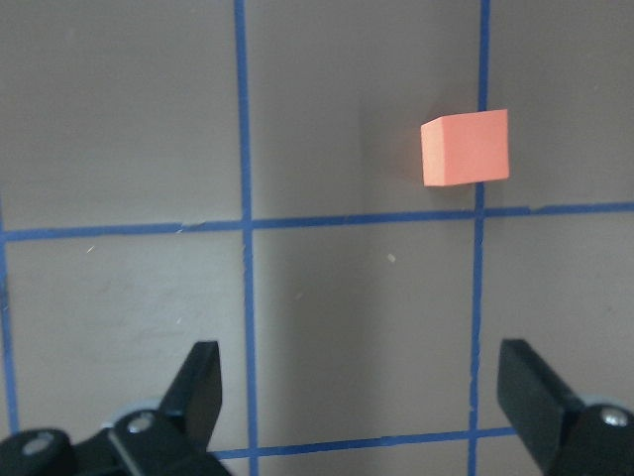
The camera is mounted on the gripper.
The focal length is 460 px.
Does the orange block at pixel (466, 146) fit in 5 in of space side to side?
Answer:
yes
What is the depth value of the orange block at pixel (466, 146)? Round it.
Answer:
0.42 m
